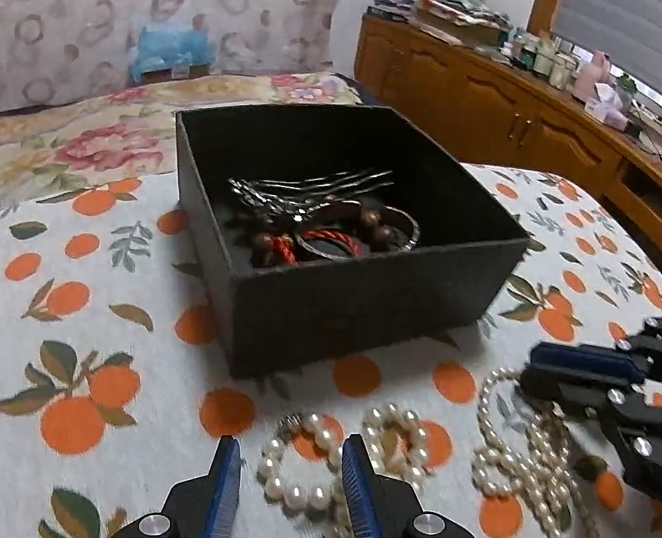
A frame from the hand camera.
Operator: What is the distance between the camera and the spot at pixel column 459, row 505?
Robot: 12.9cm
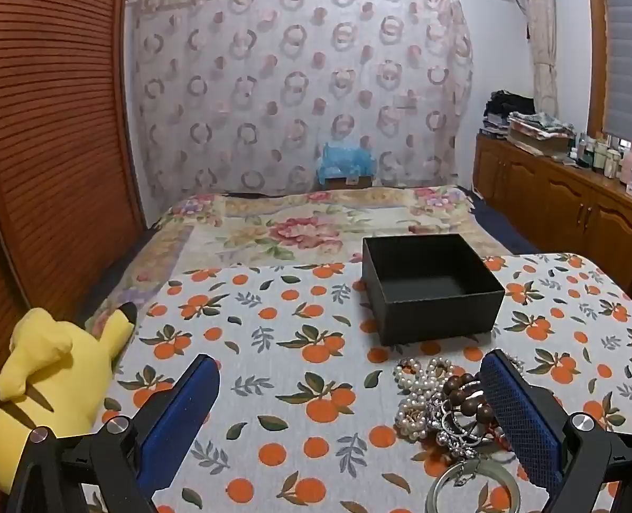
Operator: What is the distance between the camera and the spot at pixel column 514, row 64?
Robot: 177.4cm
